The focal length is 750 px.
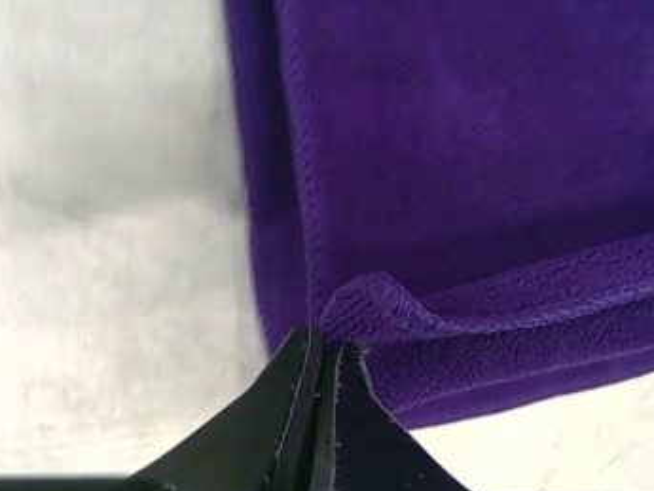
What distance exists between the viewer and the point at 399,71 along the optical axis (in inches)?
7.60

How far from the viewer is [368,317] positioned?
0.466 ft

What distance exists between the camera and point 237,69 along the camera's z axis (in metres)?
0.183

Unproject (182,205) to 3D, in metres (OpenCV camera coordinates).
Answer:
(-0.037, -0.010, 0.194)

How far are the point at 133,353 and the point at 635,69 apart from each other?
0.166m

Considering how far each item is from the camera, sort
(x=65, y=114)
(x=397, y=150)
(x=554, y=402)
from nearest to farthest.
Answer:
(x=65, y=114) < (x=397, y=150) < (x=554, y=402)

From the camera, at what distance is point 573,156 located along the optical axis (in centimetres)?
21.7

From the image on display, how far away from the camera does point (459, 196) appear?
0.208 meters

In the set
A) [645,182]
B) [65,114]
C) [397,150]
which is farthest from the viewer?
[645,182]

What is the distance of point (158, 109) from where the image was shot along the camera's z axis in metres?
0.182

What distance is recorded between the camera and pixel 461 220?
209mm

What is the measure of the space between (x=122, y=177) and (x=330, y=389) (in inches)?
3.93

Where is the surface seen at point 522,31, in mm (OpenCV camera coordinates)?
(53, -58, 201)

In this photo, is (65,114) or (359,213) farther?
(359,213)

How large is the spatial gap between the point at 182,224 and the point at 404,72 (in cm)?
7.0

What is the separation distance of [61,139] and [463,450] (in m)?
0.177

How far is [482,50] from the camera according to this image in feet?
0.653

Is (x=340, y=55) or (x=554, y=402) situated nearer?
(x=340, y=55)

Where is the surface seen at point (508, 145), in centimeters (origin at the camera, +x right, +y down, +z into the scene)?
(5.1, -2.8, 20.9)

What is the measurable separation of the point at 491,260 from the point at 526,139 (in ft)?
0.118

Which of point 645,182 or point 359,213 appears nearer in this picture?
point 359,213

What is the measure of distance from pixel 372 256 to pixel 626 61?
0.308ft

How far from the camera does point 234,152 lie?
0.193m
